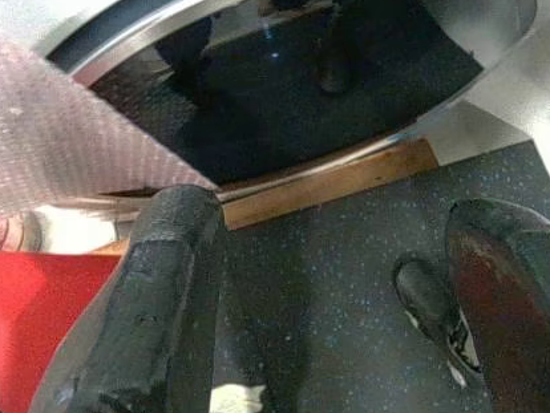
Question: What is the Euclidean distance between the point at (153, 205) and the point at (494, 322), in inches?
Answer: 2.2 in

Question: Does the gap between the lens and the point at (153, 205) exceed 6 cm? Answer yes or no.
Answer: yes

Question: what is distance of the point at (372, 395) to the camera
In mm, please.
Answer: 711 mm

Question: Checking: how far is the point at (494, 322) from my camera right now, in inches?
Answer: 3.3 in

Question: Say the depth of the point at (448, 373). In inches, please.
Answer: 28.2 in

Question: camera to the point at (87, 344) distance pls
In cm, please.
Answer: 6.3 cm

